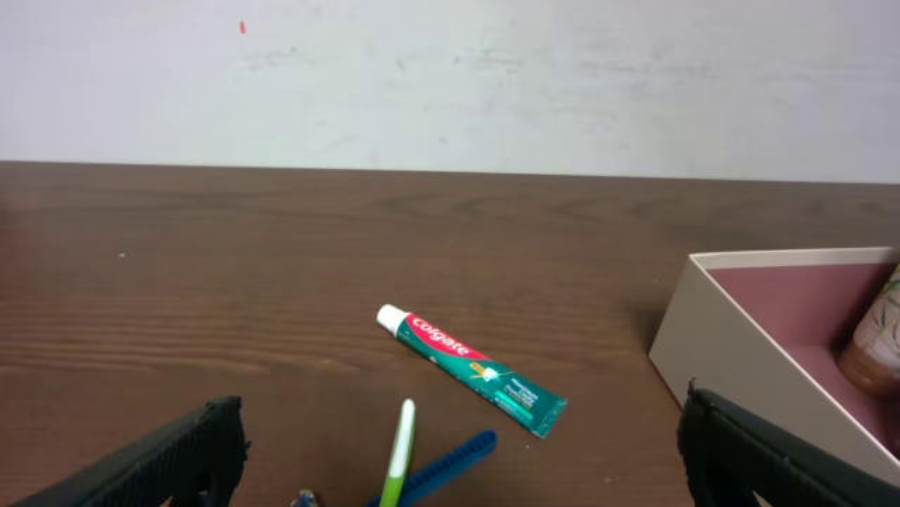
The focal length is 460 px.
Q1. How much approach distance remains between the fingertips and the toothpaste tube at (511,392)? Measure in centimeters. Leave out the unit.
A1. 15.1

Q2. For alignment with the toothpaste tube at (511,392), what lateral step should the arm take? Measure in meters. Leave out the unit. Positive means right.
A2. +0.037

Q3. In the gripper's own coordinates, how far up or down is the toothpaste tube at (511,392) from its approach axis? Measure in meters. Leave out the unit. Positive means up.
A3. -0.133

